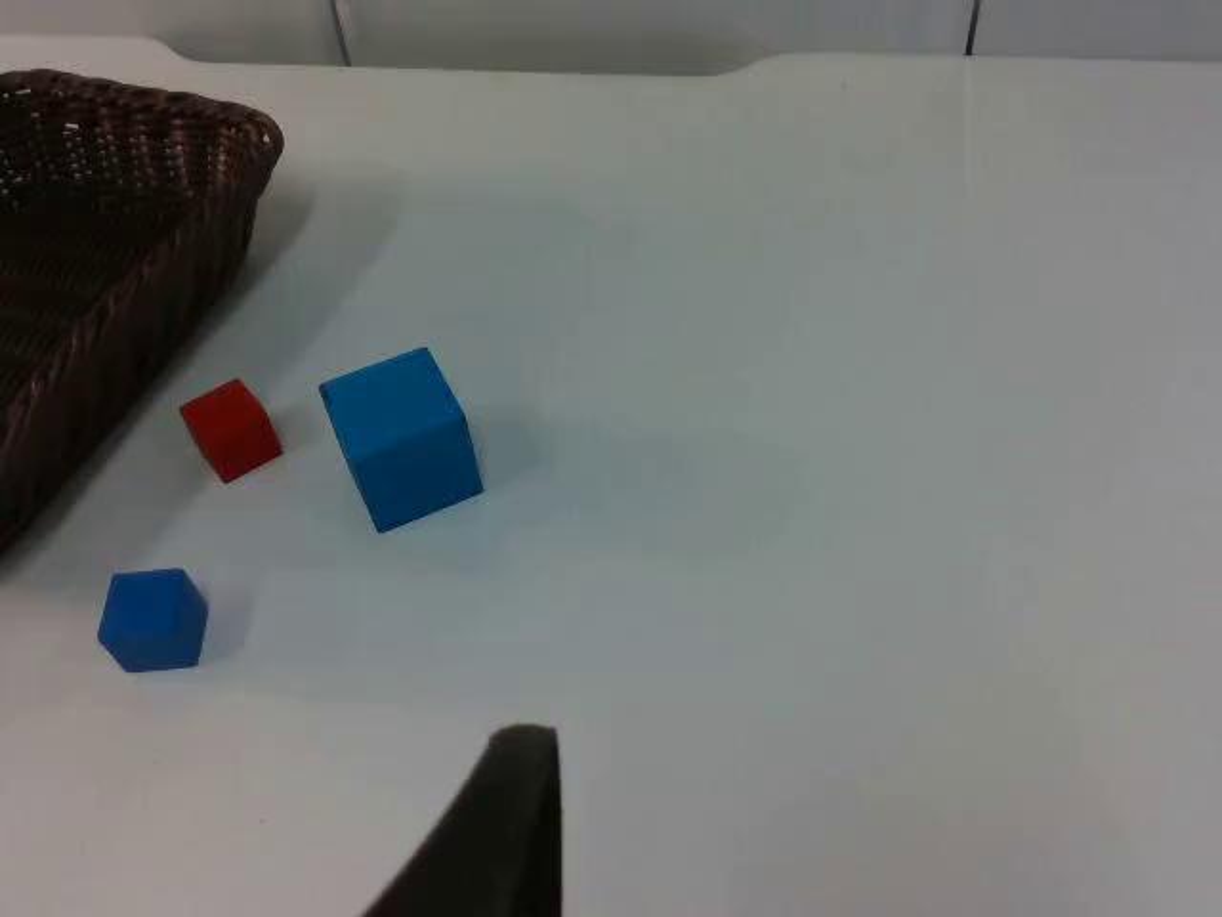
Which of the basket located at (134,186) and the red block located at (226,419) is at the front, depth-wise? red block
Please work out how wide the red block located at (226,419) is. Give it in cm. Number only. 3.1
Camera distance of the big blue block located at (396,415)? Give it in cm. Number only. 47.3
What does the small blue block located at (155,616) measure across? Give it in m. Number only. 0.040
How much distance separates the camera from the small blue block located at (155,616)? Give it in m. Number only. 0.443
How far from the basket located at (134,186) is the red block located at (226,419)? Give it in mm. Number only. 200
